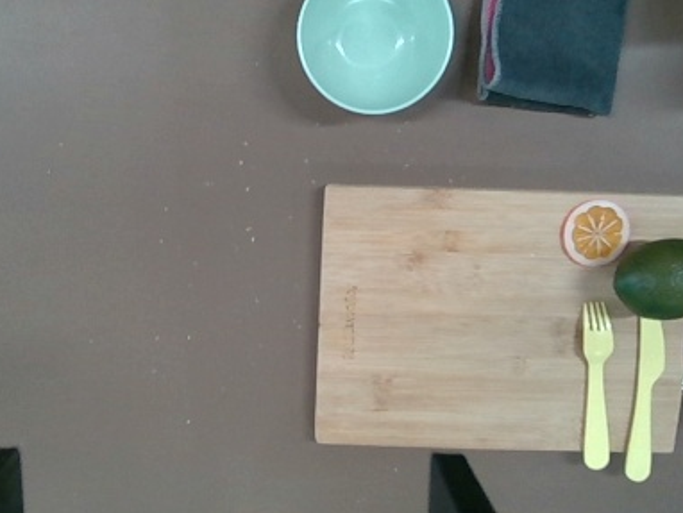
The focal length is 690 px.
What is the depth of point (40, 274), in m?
0.626
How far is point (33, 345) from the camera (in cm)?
63.9
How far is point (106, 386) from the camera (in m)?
0.644
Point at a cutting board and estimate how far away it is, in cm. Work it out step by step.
Pixel: (455, 295)
Endpoints: (509, 449), (514, 192)
Size in pixels = √((514 - 509)² + (449 - 192)²) = 257 px
True size ≈ 23.8 cm
Distance from the camera = focal length × true size / size in pixels = 690 × 23.8 / 257 = 63.9 cm
